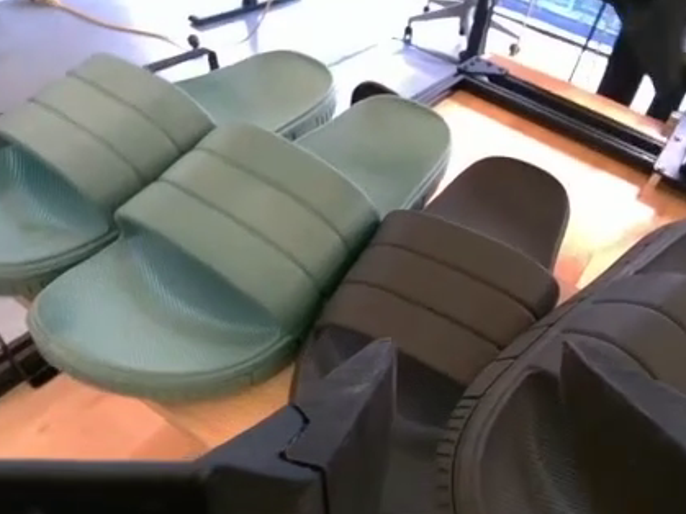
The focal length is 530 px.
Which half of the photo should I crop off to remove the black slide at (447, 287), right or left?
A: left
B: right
B
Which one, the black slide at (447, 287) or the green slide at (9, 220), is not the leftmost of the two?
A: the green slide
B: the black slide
B
